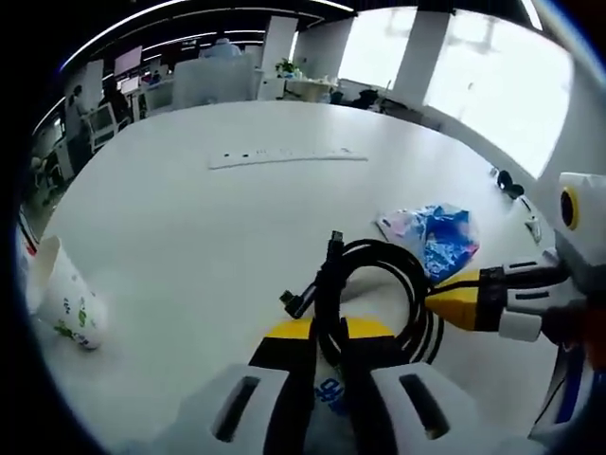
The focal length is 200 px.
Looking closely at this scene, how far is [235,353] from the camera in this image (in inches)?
4.38

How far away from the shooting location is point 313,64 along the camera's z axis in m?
3.767

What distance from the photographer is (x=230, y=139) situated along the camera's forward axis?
0.340 meters

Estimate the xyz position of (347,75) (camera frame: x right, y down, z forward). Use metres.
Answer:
(0.504, -3.098, 3.019)

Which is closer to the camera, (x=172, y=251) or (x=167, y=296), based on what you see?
(x=167, y=296)

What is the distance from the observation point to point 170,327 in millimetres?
107

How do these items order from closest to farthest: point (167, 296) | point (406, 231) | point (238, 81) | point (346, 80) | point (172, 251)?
point (167, 296), point (172, 251), point (406, 231), point (238, 81), point (346, 80)

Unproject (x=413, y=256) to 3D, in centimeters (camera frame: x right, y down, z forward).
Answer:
(7.8, 2.0, 16.0)

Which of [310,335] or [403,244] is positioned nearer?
[310,335]

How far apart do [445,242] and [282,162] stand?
0.857ft

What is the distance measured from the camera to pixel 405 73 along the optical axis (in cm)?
198.1

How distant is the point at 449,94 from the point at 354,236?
8.719 ft

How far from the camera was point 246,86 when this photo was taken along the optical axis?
782 mm

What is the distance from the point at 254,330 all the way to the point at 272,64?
18.733 ft

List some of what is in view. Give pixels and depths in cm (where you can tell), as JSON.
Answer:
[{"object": "coiled black cable", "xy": [379, 299]}, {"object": "white tabletop", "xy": [237, 218], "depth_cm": 19.9}, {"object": "paper cup", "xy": [66, 299]}]

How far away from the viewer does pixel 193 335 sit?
0.362ft

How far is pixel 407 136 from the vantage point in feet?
2.127

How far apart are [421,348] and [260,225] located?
191 millimetres
